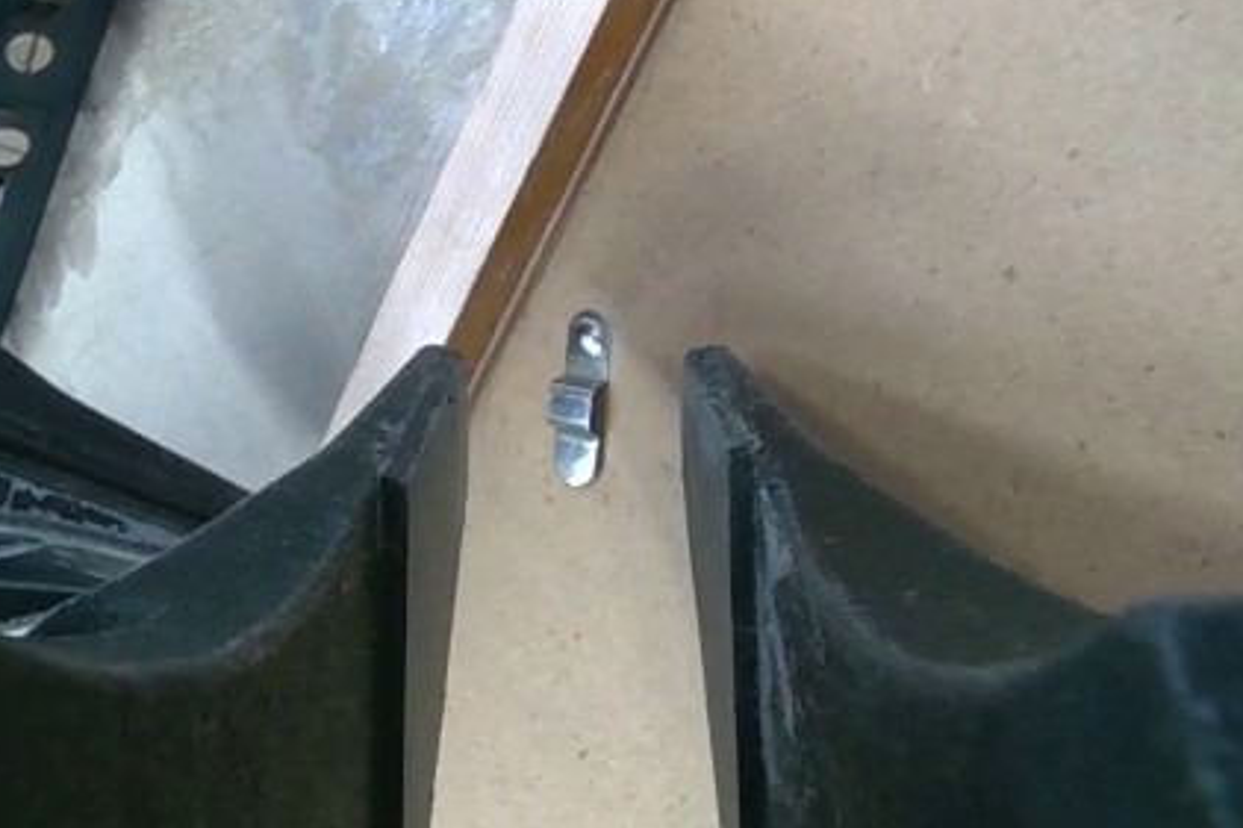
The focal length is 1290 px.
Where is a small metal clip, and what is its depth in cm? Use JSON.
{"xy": [578, 393], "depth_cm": 16.8}
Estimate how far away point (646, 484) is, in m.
0.16
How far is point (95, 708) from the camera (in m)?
0.04
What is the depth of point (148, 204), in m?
0.28
